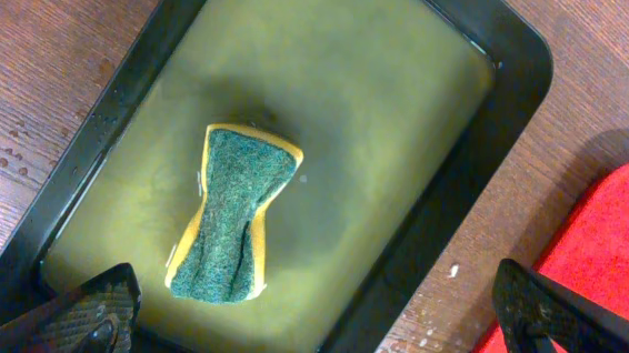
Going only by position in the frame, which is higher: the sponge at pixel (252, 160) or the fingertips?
the sponge at pixel (252, 160)
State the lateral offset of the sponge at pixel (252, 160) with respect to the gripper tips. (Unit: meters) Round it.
left by 0.03
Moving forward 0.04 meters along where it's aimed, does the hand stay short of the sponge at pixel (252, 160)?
yes
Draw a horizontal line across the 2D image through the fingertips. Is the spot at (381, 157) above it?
yes
